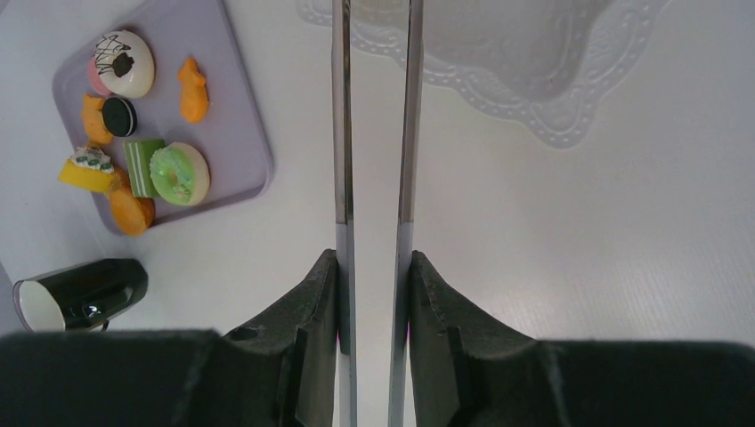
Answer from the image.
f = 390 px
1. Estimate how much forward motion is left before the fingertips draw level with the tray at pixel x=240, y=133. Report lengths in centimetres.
22.7
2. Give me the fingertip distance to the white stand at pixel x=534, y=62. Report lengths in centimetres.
19.8
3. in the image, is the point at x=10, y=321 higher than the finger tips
no
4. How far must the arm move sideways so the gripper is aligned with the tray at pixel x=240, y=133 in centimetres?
left: 14.0
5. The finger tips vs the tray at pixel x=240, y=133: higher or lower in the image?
lower
